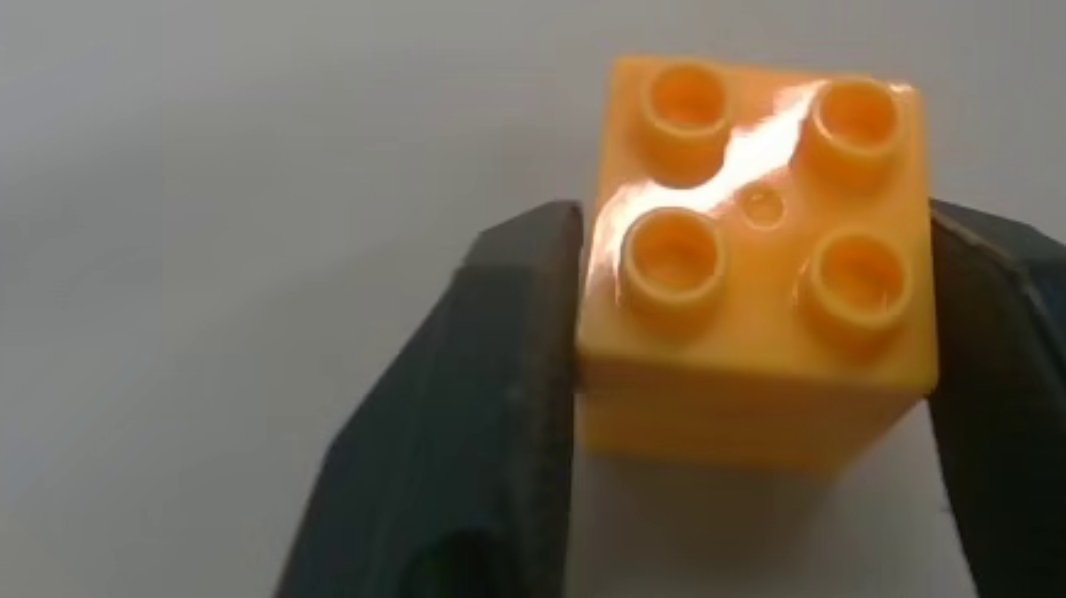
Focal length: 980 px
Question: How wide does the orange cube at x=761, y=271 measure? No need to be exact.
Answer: 3 cm.

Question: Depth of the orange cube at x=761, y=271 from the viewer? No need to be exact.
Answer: 9 cm.

